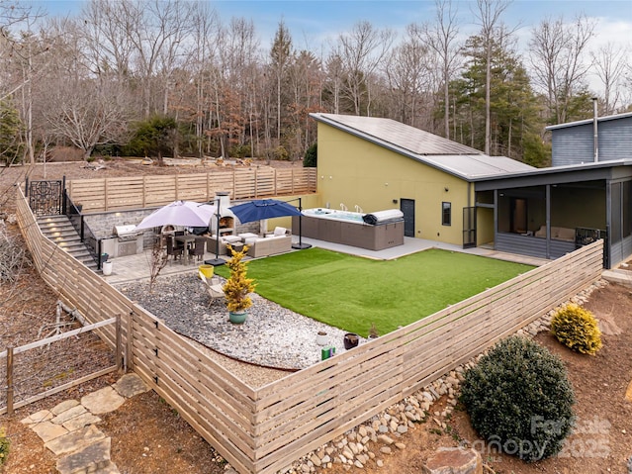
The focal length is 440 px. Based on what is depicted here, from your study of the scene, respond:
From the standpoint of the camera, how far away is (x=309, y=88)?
125 ft

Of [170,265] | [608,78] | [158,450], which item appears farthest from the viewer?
[608,78]

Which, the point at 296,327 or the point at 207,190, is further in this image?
the point at 207,190

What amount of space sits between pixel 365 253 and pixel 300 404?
10293 mm

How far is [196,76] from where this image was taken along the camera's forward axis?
36044mm

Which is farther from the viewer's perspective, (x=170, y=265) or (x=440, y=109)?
(x=440, y=109)

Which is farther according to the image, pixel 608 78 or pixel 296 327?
pixel 608 78

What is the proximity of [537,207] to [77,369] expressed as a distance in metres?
16.3

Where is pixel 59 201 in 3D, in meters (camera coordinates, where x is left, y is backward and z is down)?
(8.30, -14.33, -1.15)

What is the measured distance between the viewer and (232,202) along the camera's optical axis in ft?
61.1

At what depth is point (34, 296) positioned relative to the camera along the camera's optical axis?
9898 millimetres

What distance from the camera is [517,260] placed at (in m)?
14.1

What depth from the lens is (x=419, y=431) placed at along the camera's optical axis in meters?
6.21

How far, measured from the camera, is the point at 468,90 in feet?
113

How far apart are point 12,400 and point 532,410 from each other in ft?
23.3

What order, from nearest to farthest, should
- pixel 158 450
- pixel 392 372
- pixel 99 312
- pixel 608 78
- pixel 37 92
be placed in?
pixel 158 450
pixel 392 372
pixel 99 312
pixel 37 92
pixel 608 78

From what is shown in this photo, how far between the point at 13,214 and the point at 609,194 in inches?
765

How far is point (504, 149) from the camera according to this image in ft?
115

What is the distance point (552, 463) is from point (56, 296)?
32.9 feet

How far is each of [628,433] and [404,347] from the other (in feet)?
13.5

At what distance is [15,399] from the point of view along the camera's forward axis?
19.9 feet

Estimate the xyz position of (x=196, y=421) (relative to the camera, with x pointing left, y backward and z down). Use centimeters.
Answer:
(147, -543, 226)

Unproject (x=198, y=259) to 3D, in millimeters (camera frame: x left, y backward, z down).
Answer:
(3749, -14082, 726)
